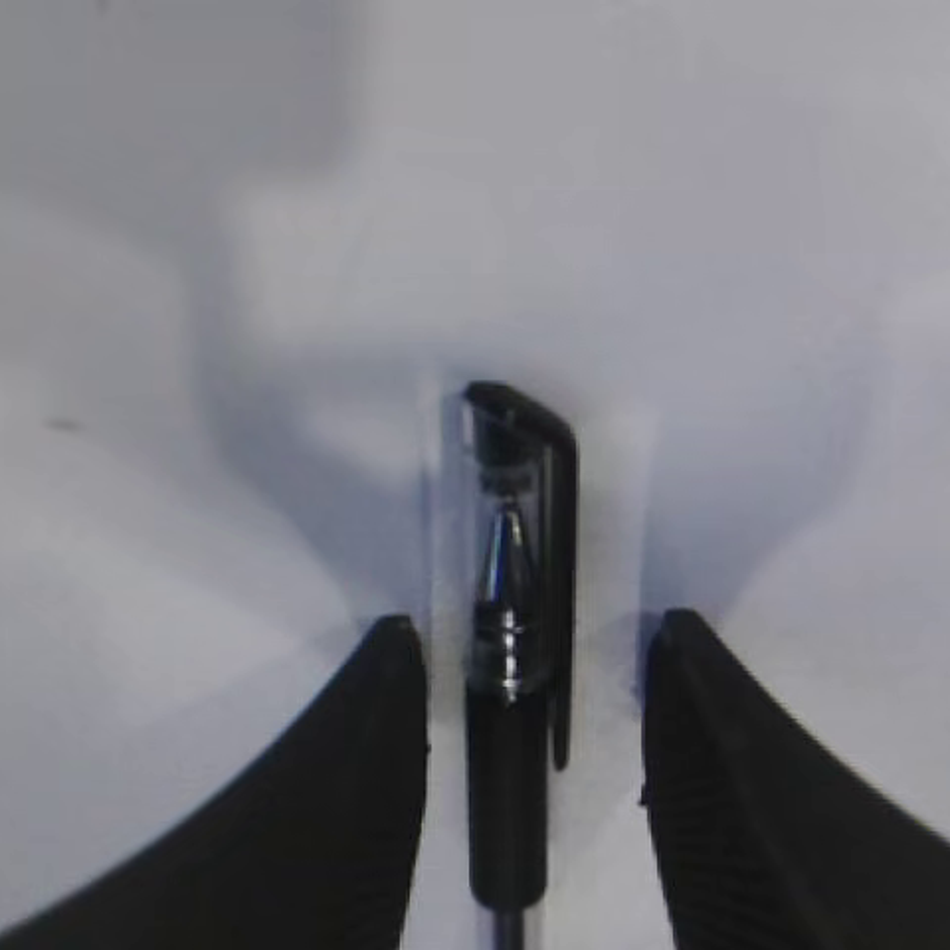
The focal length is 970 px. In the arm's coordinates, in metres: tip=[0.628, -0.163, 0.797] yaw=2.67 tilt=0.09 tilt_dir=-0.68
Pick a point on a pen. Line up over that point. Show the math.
Pen: at (523, 446)
Spot straight below the gripper: (528, 640)
Offset right in the image: about -0.001 m
Offset up in the image: about 0.028 m
Image right, in the arm's axes = (cos(yaw), sin(yaw)) = (cos(2.67), sin(2.67)) = (-0.891, 0.454)
Image up, in the arm's axes = (-sin(yaw), cos(yaw)) = (-0.454, -0.891)
Move = offset right * image right + offset up * image up = -0.001 * (-0.891, 0.454) + 0.028 * (-0.454, -0.891) = (-0.012, -0.025) m
New position = tip + move = (0.628, -0.163) + (-0.012, -0.025) = (0.616, -0.188) m
Distance to move = sqrt((-0.012)^2 + (-0.025)^2) = 0.028 m
Already lined up (within 0.02 m)? 0.028 >= 0.02, so no
